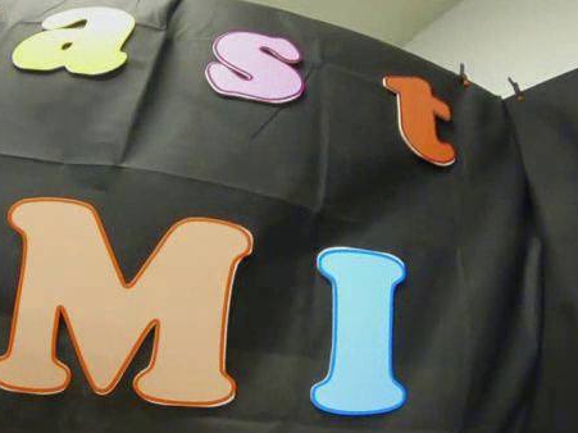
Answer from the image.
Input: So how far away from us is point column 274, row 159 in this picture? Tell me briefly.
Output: Roughly 73.6 cm from the viewpoint.
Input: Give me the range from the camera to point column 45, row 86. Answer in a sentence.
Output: That's 63.5 cm.
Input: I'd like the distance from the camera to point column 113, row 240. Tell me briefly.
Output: Looks like 56.3 cm.
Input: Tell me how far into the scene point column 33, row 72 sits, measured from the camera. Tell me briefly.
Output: Maybe 64.0 cm.
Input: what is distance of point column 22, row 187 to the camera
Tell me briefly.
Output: Approximately 54.7 cm.
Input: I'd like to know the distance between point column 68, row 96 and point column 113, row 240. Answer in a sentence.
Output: They're about 33.5 cm apart.
